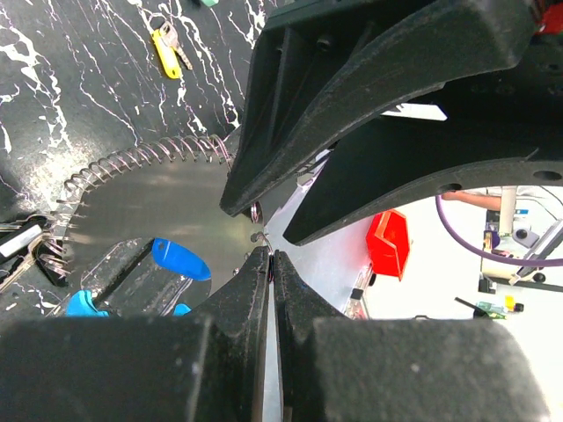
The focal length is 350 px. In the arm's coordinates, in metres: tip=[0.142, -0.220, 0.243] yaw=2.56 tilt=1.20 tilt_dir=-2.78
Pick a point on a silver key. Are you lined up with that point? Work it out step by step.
Silver key: at (169, 34)
Going straight down, the gripper lands at: (225, 251)
Gap right in the picture ≈ 0.120 m (as if seen from straight overhead; perspective puts the point's pixel left of the landing spot)
Gap up in the picture ≈ 0.202 m
Picture right, in the arm's axes = (cos(yaw), sin(yaw)) = (cos(2.56), sin(2.56)) = (-0.836, 0.549)
Picture up, in the arm's axes = (-sin(yaw), cos(yaw)) = (-0.549, -0.836)
Move = gap right × picture right + gap up × picture up = 0.120 × (-0.836, 0.549) + 0.202 × (-0.549, -0.836) = (-0.211, -0.103) m
Target = tip + move = (0.142, -0.220) + (-0.211, -0.103) = (-0.069, -0.323) m
Length of the move = √((-0.211)² + (-0.103)²) = 0.235 m
Lined up (within 0.02 m)? 0.235 ≥ 0.02, so no
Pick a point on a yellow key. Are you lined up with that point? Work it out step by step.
Yellow key: at (167, 53)
Going straight down, the gripper lands at: (225, 251)
Gap right in the picture ≈ 0.118 m (as if seen from straight overhead; perspective puts the point's pixel left of the landing spot)
Gap up in the picture ≈ 0.181 m
Picture right, in the arm's axes = (cos(yaw), sin(yaw)) = (cos(2.56), sin(2.56)) = (-0.836, 0.549)
Picture up, in the arm's axes = (-sin(yaw), cos(yaw)) = (-0.549, -0.836)
Move = gap right × picture right + gap up × picture up = 0.118 × (-0.836, 0.549) + 0.181 × (-0.549, -0.836) = (-0.198, -0.087) m
Target = tip + move = (0.142, -0.220) + (-0.198, -0.087) = (-0.056, -0.307) m
Length of the move = √((-0.198)² + (-0.087)²) = 0.216 m
Lined up (within 0.02 m)? 0.216 ≥ 0.02, so no
